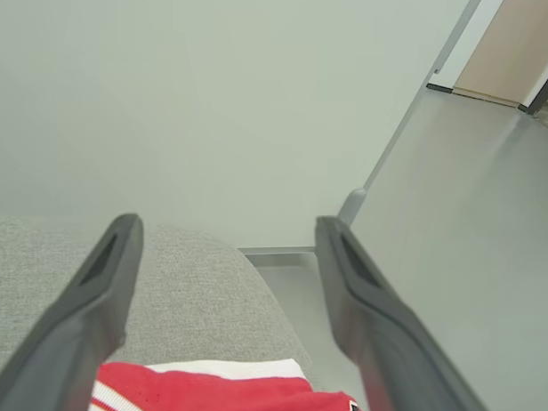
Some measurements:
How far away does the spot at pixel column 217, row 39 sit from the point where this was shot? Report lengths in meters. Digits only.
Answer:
0.592
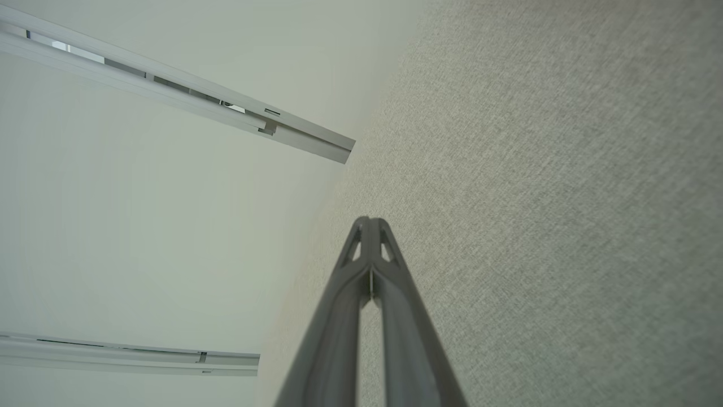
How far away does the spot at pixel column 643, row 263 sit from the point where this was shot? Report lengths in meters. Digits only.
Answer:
0.098
